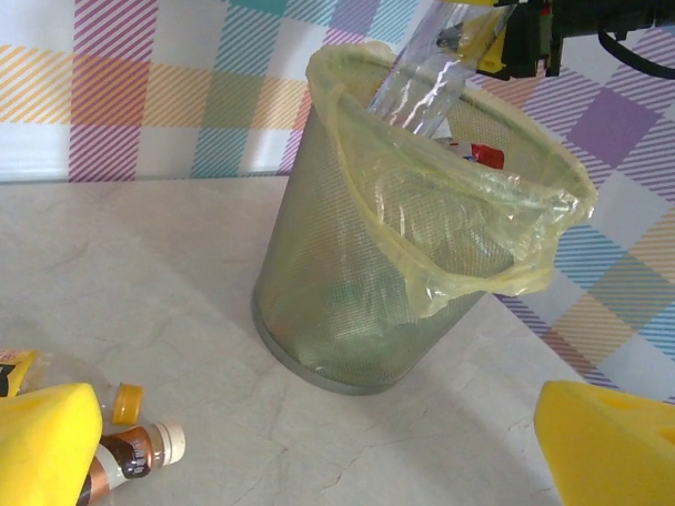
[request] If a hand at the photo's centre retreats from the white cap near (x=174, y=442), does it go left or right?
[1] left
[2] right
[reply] 2
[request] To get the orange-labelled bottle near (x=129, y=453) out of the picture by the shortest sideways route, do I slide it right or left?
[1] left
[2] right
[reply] 1
